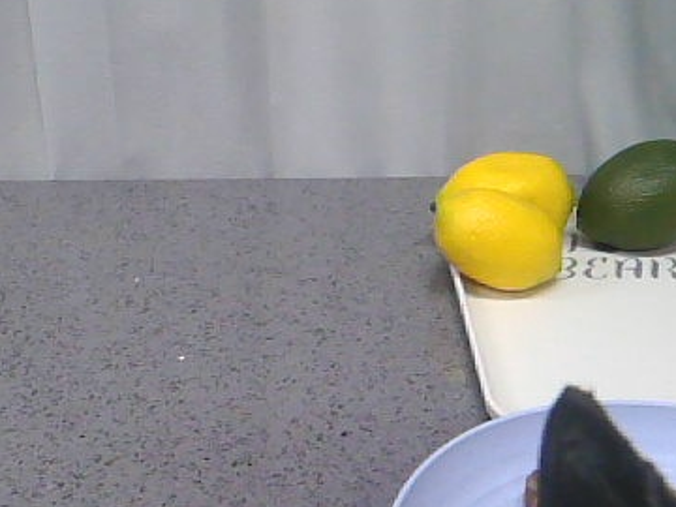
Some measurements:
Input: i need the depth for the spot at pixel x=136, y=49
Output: The depth is 70.2 centimeters.
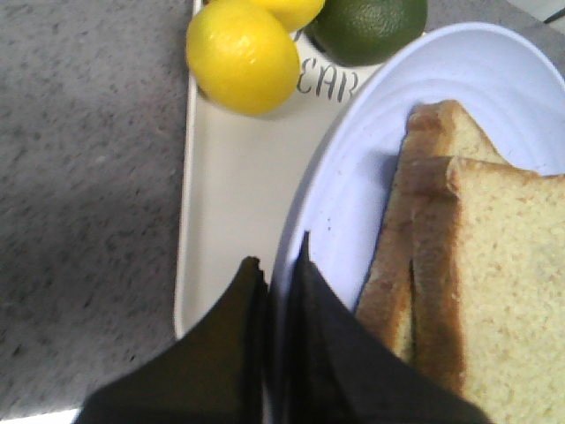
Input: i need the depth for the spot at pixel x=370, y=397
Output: The depth is 6.1 centimeters.
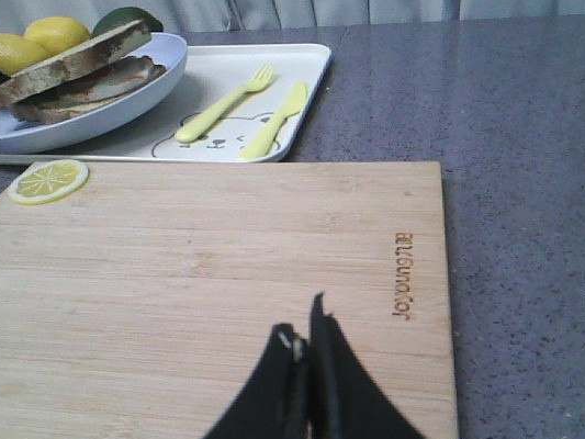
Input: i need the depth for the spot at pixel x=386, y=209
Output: The depth is 34.9 centimeters.
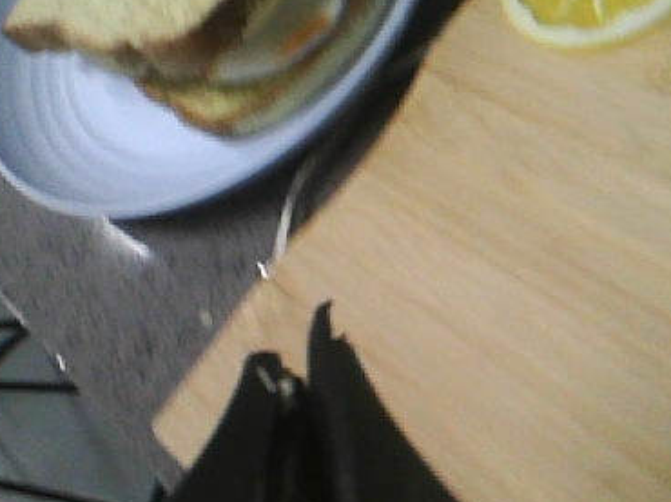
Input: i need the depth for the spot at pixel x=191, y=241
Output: The depth is 33.1 centimeters.
